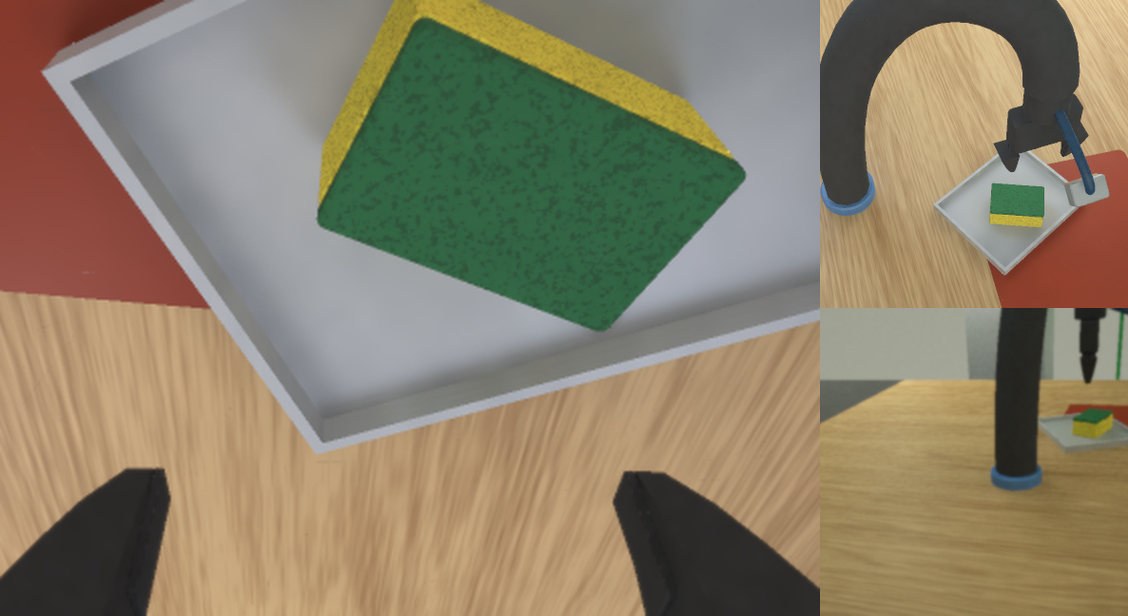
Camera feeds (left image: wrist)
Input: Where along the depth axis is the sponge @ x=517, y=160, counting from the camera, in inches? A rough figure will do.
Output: 7
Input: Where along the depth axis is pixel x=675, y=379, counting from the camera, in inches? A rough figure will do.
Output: 11
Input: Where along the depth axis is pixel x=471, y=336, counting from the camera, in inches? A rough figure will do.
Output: 10
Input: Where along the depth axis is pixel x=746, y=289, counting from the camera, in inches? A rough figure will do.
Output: 10
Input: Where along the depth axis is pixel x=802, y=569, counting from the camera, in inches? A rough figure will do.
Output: 15
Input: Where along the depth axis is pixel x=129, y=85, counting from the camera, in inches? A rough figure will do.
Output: 8
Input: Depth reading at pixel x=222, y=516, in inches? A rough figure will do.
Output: 13
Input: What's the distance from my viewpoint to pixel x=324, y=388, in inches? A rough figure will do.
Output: 11
